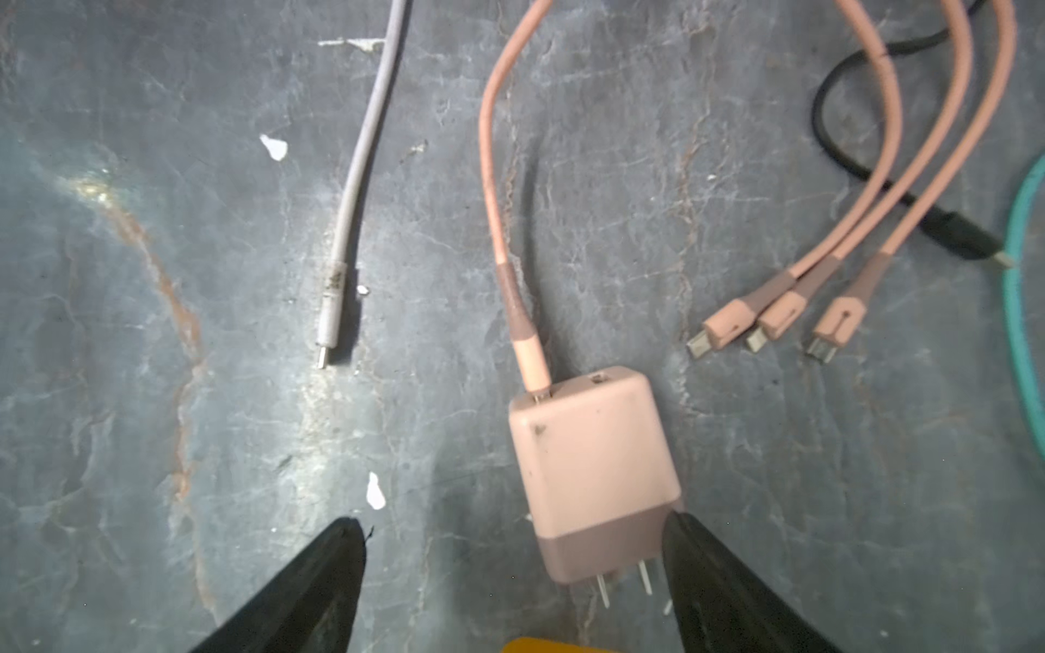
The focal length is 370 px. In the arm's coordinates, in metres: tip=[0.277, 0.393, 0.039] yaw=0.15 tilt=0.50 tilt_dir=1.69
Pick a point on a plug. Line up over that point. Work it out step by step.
Plug: at (591, 480)
Where the gripper would land: (505, 486)
Gap right in the picture ≈ 0.024 m
Gap up in the picture ≈ 0.011 m
Picture right, in the arm's axes = (cos(yaw), sin(yaw)) = (cos(0.15), sin(0.15)) = (0.989, 0.149)
Picture up, in the arm's axes = (-sin(yaw), cos(yaw)) = (-0.149, 0.989)
Move = gap right · picture right + gap up · picture up = 0.024 · (0.989, 0.149) + 0.011 · (-0.149, 0.989) = (0.022, 0.014) m
Target = tip + move = (0.277, 0.393) + (0.022, 0.014) = (0.299, 0.407) m
Length of the move = √(0.022² + 0.014²) = 0.026 m
Already lined up (within 0.02 m)? 0.026 ≥ 0.02, so no
